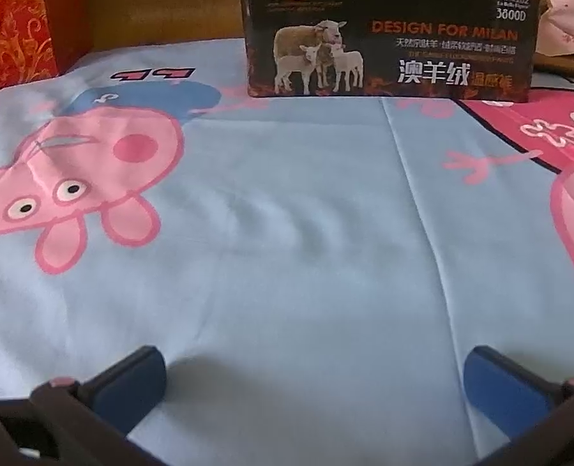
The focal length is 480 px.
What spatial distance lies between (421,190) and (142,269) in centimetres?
12.8

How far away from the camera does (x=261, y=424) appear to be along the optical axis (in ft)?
0.430

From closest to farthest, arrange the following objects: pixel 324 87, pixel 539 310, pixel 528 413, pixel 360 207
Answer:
1. pixel 528 413
2. pixel 539 310
3. pixel 360 207
4. pixel 324 87

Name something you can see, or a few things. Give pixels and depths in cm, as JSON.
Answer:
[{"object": "black open-topped box", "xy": [389, 37], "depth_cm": 27.8}, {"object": "blue cartoon-pig sheet", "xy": [309, 251], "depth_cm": 18.6}]

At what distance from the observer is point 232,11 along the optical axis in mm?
471

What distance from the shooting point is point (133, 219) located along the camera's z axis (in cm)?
20.9

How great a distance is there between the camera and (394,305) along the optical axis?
163 mm

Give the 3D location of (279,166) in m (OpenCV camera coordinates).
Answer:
(-0.004, -0.033, 0.235)

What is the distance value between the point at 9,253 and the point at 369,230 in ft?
0.539

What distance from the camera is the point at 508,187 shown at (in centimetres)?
21.4

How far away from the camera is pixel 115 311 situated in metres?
0.167

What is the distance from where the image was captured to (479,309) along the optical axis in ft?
0.519

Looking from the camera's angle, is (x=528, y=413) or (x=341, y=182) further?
(x=341, y=182)

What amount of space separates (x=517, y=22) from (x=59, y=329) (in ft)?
1.012

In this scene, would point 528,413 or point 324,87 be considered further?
point 324,87

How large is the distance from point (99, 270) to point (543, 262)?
0.595ft

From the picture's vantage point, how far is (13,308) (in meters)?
0.169

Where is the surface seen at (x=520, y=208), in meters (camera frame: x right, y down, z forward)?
(0.107, -0.012, 0.200)
